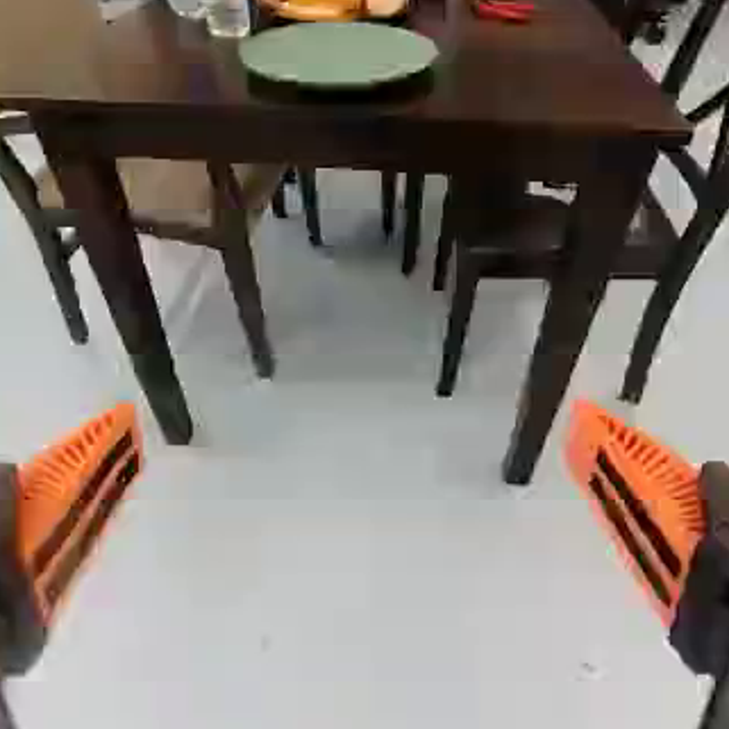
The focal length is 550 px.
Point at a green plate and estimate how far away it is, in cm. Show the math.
Location: (312, 55)
Edges: (241, 56), (437, 56)
Apparent size = 437 - 241 = 196 px
Actual size: about 24.5 cm
Distance from the camera = focal length * actual size / apparent size = 550 * 24.5 / 196 = 68.8 cm
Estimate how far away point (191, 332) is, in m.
1.31
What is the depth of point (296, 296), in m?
1.41
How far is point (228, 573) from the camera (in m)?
0.91
